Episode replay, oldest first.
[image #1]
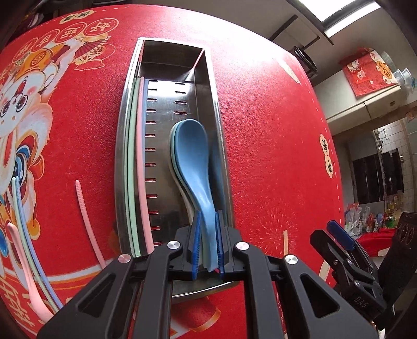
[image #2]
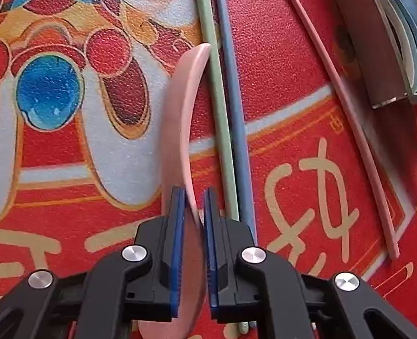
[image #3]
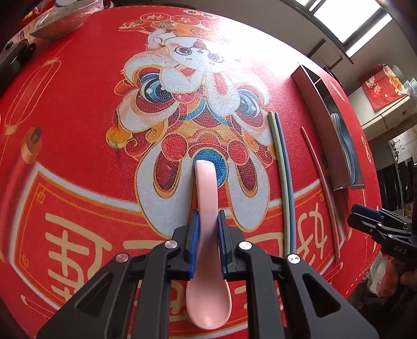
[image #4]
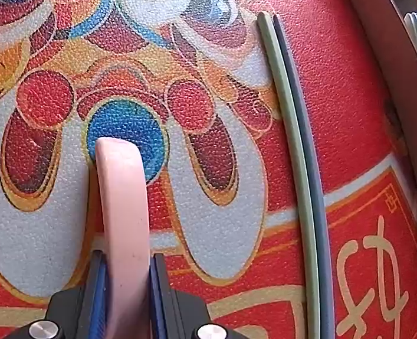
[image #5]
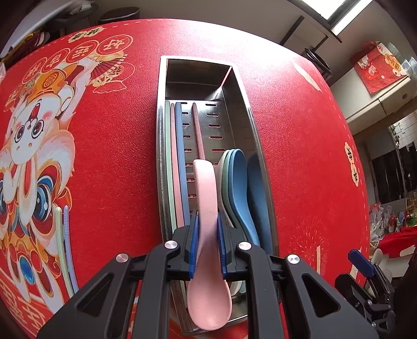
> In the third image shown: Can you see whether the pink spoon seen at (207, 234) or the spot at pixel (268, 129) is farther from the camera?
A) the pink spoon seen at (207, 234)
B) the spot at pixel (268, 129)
B
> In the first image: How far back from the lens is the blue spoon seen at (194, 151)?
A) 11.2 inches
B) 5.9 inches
B
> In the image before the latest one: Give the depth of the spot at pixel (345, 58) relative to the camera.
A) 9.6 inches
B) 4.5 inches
A
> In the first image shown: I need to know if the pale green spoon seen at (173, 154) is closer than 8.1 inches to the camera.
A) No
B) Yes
B
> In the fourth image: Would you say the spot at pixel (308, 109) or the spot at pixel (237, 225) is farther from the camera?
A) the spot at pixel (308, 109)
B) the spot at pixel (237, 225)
A
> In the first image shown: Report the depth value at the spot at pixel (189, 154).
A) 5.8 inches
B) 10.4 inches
A
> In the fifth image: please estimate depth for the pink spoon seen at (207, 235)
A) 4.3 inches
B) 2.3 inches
A
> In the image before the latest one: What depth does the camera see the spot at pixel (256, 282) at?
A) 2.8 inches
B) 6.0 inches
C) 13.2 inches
B
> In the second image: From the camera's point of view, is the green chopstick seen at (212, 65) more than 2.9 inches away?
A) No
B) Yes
B
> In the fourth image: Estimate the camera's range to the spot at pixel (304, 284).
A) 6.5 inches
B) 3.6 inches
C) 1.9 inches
A
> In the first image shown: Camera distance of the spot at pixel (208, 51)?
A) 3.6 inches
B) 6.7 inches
B
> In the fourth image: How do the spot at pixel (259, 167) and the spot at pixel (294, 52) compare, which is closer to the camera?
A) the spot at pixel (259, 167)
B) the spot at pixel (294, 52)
A
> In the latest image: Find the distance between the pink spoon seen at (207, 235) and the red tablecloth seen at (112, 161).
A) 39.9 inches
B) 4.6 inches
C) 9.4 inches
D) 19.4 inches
B
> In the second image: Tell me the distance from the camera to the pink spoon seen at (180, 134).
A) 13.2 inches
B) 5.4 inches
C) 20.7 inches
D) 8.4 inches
B
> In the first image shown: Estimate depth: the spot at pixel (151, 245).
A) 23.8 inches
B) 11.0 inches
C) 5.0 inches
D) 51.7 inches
C
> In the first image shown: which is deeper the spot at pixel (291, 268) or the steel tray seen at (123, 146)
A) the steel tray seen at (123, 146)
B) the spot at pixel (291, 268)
A
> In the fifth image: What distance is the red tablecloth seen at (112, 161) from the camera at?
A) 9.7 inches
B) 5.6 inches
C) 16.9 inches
B
